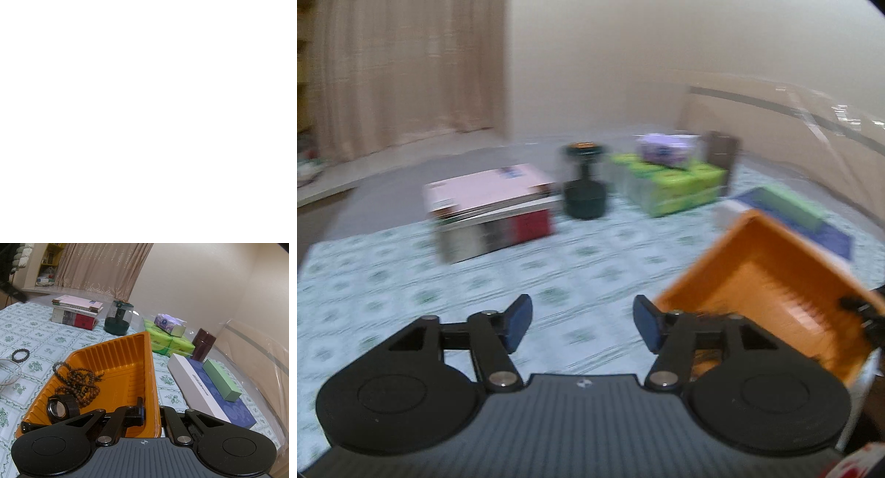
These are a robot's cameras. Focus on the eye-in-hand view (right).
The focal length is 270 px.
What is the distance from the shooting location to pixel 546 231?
536 mm

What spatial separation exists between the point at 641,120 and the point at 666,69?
1.296 ft

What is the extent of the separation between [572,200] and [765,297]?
1.374 feet

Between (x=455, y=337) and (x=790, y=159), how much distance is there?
1593 millimetres

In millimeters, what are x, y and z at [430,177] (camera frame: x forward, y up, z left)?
(839, 196, 537)

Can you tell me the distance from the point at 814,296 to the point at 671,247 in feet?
0.950

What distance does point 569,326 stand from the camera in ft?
1.136

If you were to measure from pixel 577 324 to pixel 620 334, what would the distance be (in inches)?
2.32

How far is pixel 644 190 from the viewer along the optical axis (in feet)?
2.021

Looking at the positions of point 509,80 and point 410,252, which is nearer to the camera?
point 410,252

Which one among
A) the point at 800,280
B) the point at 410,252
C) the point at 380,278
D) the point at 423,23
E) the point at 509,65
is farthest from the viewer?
the point at 423,23

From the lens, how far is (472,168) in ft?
3.019

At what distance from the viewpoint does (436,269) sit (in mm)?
436

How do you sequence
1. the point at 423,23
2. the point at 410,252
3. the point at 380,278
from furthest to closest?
the point at 423,23
the point at 410,252
the point at 380,278

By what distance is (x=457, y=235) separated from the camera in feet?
1.450

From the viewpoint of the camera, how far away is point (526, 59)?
1087 mm

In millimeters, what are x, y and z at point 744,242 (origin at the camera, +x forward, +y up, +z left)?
(338, -13, -224)

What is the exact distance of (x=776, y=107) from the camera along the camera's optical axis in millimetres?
1104

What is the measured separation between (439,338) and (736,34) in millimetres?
1942

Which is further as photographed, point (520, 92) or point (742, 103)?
point (742, 103)

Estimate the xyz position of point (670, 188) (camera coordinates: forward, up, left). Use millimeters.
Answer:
(586, 100, -192)

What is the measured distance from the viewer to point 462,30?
4.398ft
